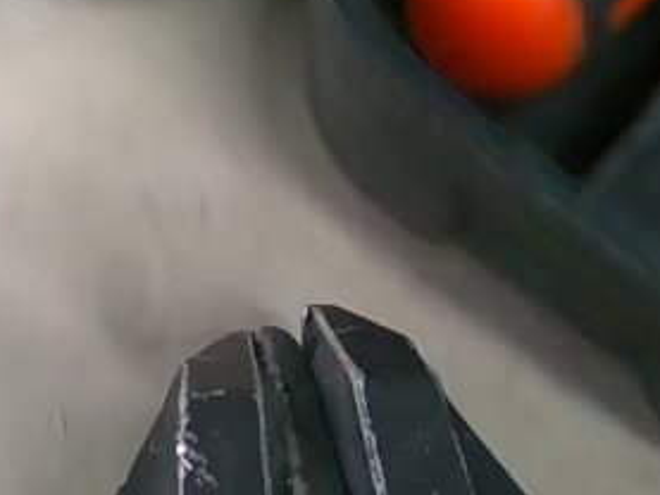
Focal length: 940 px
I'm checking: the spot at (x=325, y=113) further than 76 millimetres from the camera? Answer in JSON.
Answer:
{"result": true}
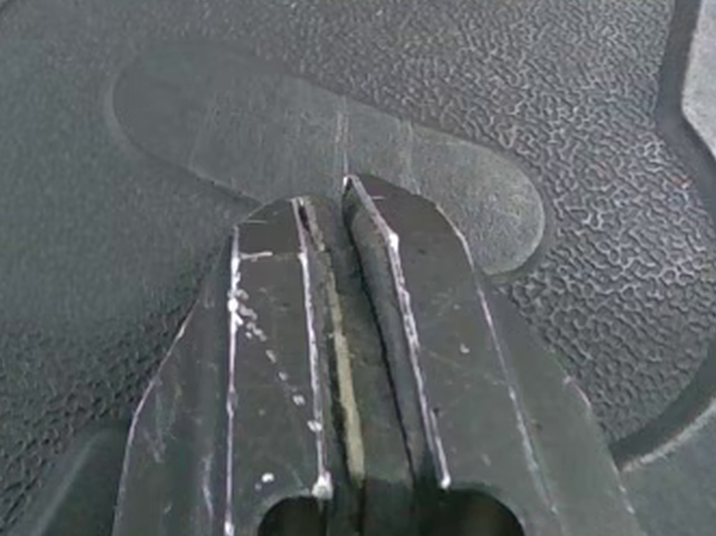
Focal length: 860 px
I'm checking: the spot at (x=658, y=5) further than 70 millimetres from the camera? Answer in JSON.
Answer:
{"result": true}
